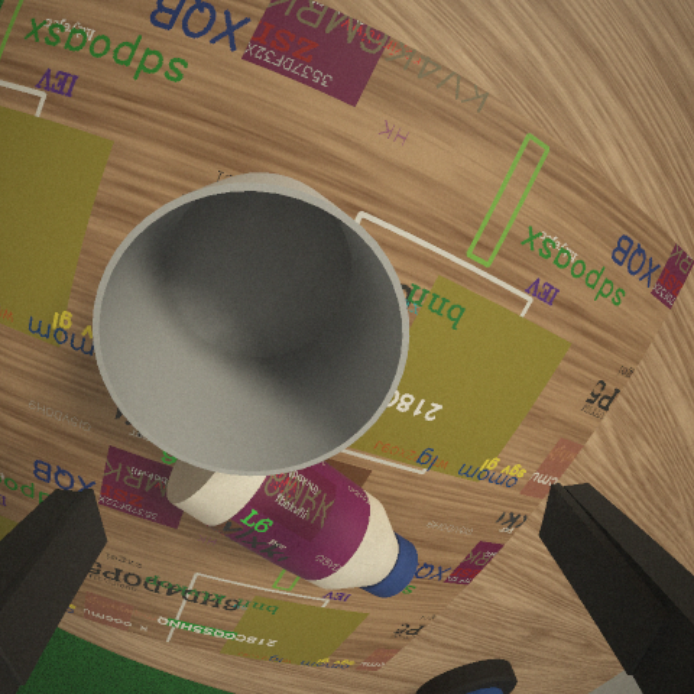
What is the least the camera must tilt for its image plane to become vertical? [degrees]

64

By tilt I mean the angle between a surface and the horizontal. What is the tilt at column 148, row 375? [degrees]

88

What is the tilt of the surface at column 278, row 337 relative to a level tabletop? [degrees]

0

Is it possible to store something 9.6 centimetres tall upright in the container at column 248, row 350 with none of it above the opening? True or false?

false

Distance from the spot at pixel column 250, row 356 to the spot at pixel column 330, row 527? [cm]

6.6

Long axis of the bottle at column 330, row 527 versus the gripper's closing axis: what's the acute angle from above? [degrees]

47

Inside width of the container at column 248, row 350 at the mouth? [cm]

6.5

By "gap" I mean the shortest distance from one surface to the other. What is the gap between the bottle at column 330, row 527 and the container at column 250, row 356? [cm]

0.9

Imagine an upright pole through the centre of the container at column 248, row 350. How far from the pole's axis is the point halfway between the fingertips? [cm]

3.1

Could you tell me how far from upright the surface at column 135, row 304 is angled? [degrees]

2

